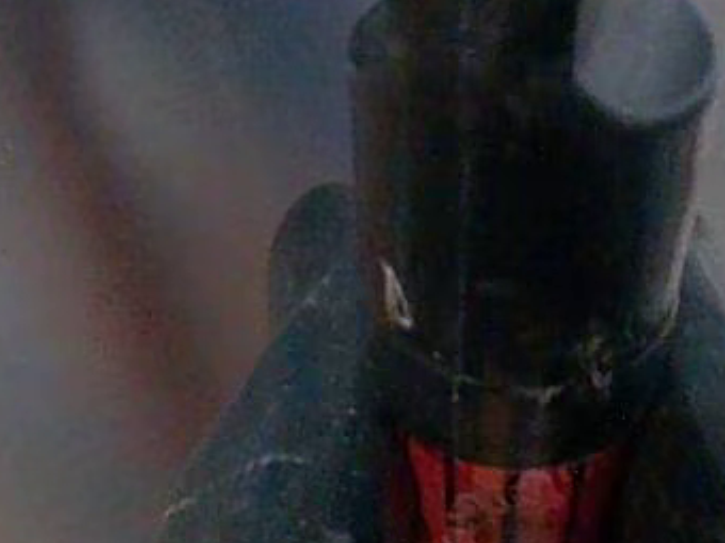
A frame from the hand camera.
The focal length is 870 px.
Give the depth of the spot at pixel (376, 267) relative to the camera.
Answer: approx. 6.2 centimetres
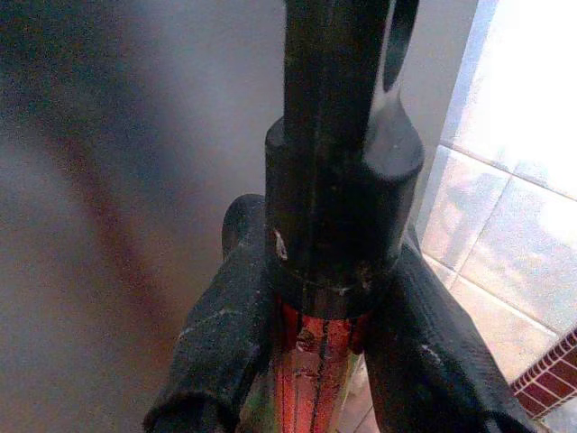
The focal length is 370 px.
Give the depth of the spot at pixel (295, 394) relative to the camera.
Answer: approx. 8.7 centimetres
